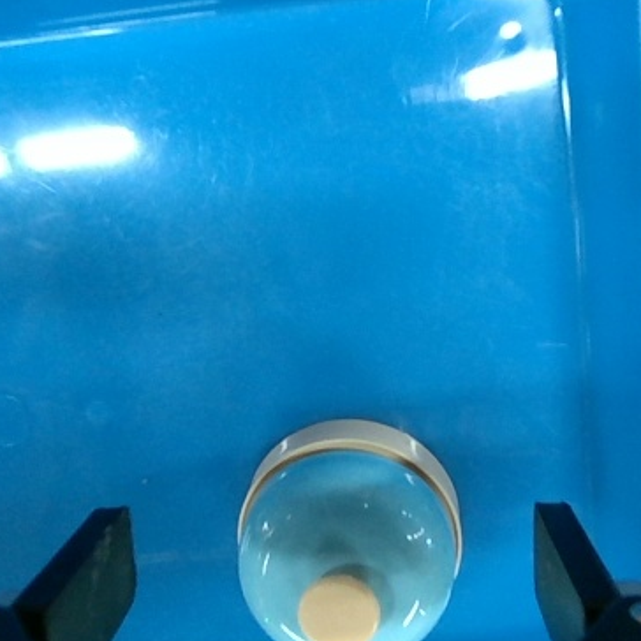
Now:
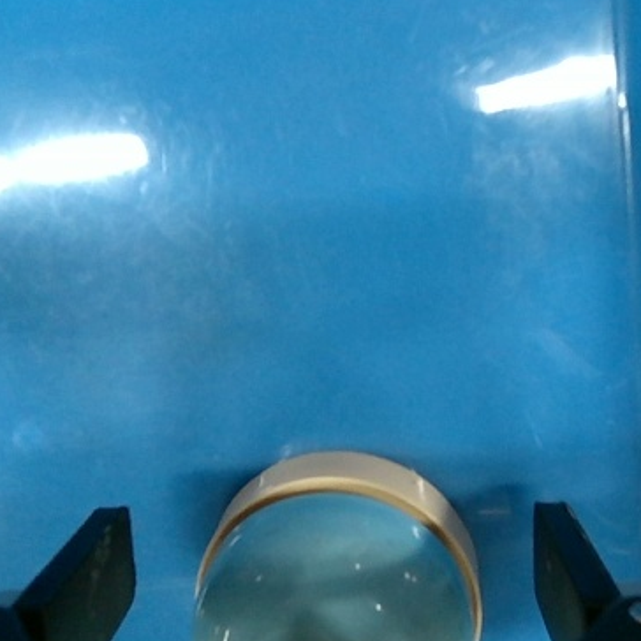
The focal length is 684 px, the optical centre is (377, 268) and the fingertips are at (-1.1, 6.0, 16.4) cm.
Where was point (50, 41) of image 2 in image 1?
[103, 88]
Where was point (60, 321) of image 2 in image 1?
[124, 320]
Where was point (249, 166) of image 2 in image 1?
[267, 185]
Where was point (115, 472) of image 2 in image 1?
[169, 440]
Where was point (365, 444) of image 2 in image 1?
[368, 411]
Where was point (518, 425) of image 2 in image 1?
[490, 395]
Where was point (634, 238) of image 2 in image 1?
[578, 252]
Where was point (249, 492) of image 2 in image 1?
[275, 454]
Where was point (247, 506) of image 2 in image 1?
[274, 466]
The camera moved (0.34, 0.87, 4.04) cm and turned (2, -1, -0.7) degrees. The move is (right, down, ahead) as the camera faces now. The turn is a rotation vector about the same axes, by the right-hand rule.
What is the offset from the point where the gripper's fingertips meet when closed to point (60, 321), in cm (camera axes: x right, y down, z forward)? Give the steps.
Match in image 1: (124, 320)
Lens distortion: small
Without the rotation = (124, 320) rotated by (-2, 1, 0.7) degrees = (136, 341)
Disparity in x = 136 - 60 = 76 px
Pixels from centre = 136 - 377 = -241 px
Depth = (focal length * move right - pixels from centre * move ahead) / disparity = (684 * 0.34 - (-241) * 4.04) / 76 = (232.56 - (-973.64)) / 76 = 1206.2 / 76 = 15.9 cm
Right of the camera = (x - centre x) * depth / focal length = (60 - 377) * 15.9 / 684 = -7.4 cm
Down from the camera = (y - centre y) * depth / focal length = (321 - 268) * 15.9 / 684 = 1.2 cm
Offset = (right, down, depth) - fingertips = (-7.4, 1.2, 15.9) - (-1.1, 6.0, 16.4) = (-6.3, -4.8, -0.5) cm
Would the fingertips close on that exact spot? no
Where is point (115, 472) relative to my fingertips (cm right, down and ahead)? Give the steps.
Match in image 1: (169, 440)
Lens distortion: small
Without the rotation = (169, 440) rotated by (-2, 1, 0.7) degrees = (178, 462)
Disparity in x = 178 - 115 = 63 px
Pixels from centre = 178 - 377 = -199 px
Depth = (focal length * move right - pixels from centre * move ahead) / disparity = (684 * 0.34 - (-199) * 4.04) / 63 = (232.56 - (-803.96)) / 63 = 1036.52 / 63 = 16.5 cm
Right of the camera = (x - centre x) * depth / focal length = (115 - 377) * 16.5 / 684 = -6.3 cm
Down from the camera = (y - centre y) * depth / focal length = (472 - 268) * 16.5 / 684 = 4.9 cm
Offset = (right, down, depth) - fingertips = (-6.3, 4.9, 16.5) - (-1.1, 6.0, 16.4) = (-5.2, -1.1, 0.1) cm
Would the fingertips close on that exact spot? no
